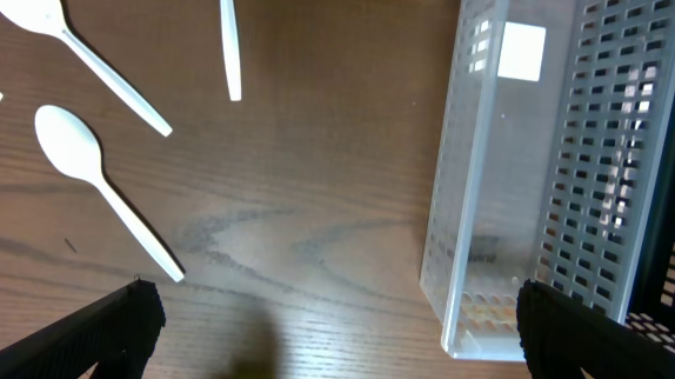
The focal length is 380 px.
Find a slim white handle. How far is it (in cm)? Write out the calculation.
Location: (100, 67)
Opposite edges: (64, 30), (168, 134)
Span in pixels = √((168 - 64)² + (134 - 30)²) = 147 px
True span ≈ 10.4 cm
Distance from the camera = focal length × true span / span in pixels = 380 × 10.4 / 147 = 26.9 cm
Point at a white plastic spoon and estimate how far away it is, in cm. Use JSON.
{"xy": [231, 48], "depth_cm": 29.7}
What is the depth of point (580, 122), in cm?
31.1
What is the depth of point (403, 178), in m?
0.326
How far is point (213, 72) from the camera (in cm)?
29.7
